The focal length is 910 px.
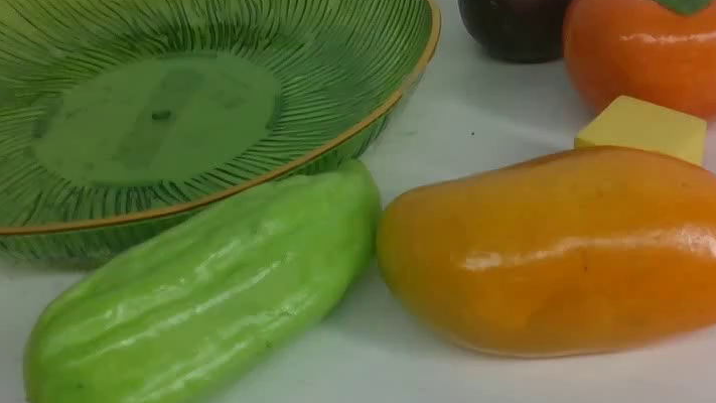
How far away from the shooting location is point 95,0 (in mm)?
474

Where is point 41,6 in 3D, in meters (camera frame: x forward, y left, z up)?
(0.468, 0.148, 0.092)

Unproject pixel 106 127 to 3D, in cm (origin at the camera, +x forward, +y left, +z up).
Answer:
(41.8, 10.7, 3.1)

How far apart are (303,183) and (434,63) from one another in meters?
0.165

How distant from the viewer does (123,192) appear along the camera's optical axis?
1.235 ft

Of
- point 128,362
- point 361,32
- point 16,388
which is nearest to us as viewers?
point 128,362

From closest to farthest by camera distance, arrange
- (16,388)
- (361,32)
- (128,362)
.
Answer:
(128,362), (16,388), (361,32)

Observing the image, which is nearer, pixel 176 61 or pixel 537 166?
pixel 537 166

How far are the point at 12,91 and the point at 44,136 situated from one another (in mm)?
42

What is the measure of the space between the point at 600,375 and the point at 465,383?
0.042 m

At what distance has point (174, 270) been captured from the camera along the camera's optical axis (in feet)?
0.855

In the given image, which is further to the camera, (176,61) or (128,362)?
(176,61)

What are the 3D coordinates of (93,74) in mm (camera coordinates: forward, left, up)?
(454, 122, 59)

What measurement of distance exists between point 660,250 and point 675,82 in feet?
0.337

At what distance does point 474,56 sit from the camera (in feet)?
1.422

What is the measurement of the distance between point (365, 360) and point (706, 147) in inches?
6.58

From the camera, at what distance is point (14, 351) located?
1.053 feet

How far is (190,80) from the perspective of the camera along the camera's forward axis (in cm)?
44.0

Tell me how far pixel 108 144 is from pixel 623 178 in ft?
0.764

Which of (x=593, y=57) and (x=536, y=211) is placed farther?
(x=593, y=57)

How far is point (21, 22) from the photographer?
0.463 meters

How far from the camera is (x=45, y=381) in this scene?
25.0 cm

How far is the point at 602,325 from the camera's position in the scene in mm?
257
